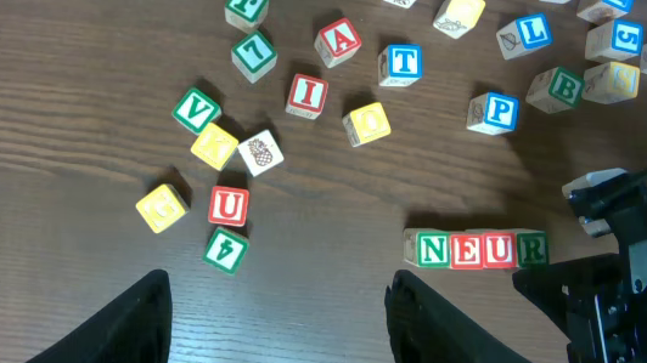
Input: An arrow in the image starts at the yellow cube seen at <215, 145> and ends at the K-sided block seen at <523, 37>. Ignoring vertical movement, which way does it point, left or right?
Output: right
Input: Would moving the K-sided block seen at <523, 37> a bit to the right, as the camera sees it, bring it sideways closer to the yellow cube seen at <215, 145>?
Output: no
